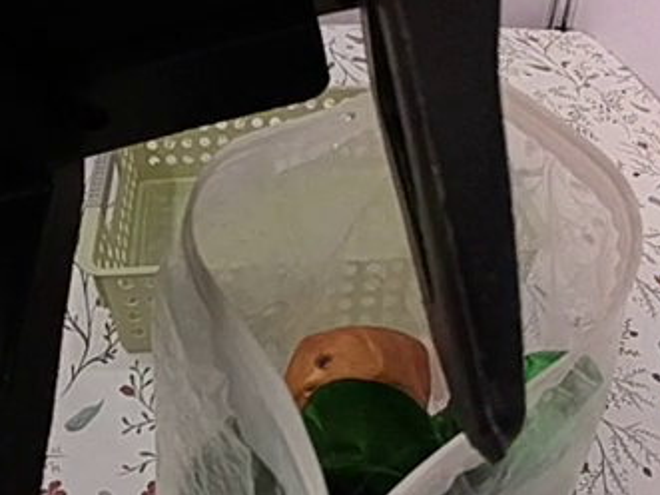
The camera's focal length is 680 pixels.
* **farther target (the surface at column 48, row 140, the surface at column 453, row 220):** the surface at column 48, row 140
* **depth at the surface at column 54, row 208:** 10.5 centimeters
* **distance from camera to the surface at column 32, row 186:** 10.5 centimeters
